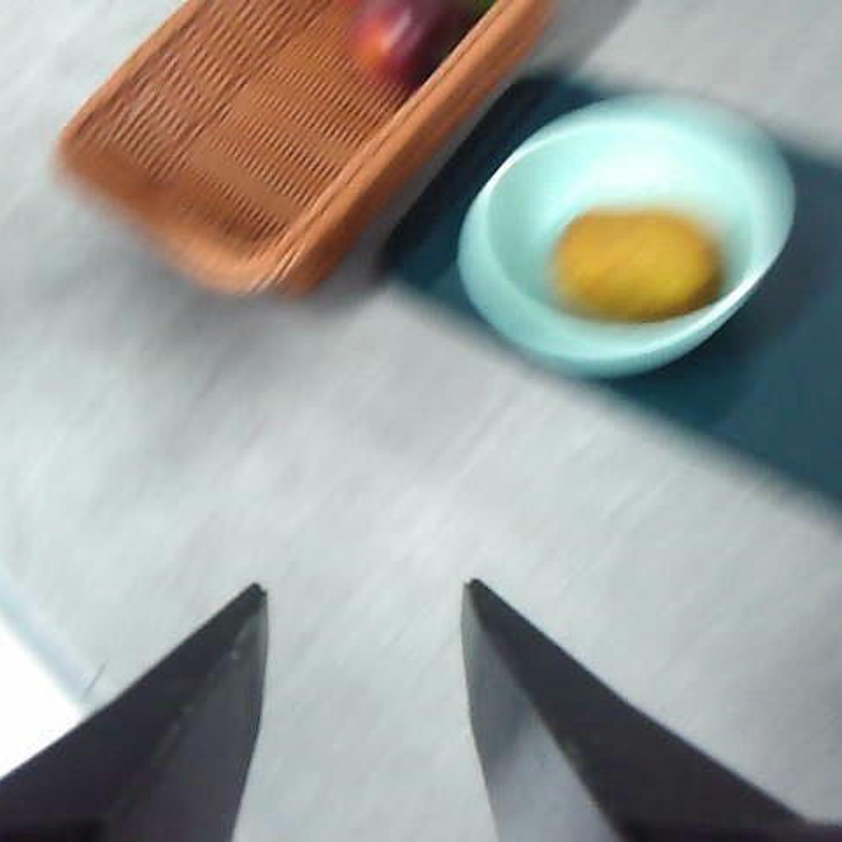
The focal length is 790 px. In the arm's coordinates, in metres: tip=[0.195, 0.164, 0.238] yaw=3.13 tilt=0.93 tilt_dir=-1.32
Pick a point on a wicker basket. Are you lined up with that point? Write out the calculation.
Wicker basket: pixel (239, 139)
Going straight down, the gripper lands at: (548, 764)
Error right in the image ≈ -0.142 m
Error up in the image ≈ 0.350 m
Image right, in the arm's axes = (cos(yaw), sin(yaw)) = (cos(3.13), sin(3.13)) = (-1.000, 0.012)
Image up, in the arm's axes = (-sin(yaw), cos(yaw)) = (-0.012, -1.000)
Move = error right × image right + error up × image up = -0.142 × (-1.000, 0.012) + 0.350 × (-0.012, -1.000) = (0.138, -0.352) m
Target = tip + move = (0.195, 0.164) + (0.138, -0.352) = (0.333, -0.188) m
Length of the move = √(0.138² + (-0.352)²) = 0.378 m
Lined up (within 0.02 m)? 0.378 ≥ 0.02, so no
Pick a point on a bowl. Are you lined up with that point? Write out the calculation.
Bowl: pixel (676, 153)
Going straight down, the gripper lands at: (548, 764)
Error right in the image ≈ 0.089 m
Error up in the image ≈ 0.241 m
Image right, in the arm's axes = (cos(yaw), sin(yaw)) = (cos(3.13), sin(3.13)) = (-1.000, 0.012)
Image up, in the arm's axes = (-sin(yaw), cos(yaw)) = (-0.012, -1.000)
Move = error right × image right + error up × image up = 0.089 × (-1.000, 0.012) + 0.241 × (-0.012, -1.000) = (-0.092, -0.240) m
Target = tip + move = (0.195, 0.164) + (-0.092, -0.240) = (0.103, -0.076) m
Length of the move = √((-0.092)² + (-0.240)²) = 0.257 m
Lined up (within 0.02 m)? 0.257 ≥ 0.02, so no
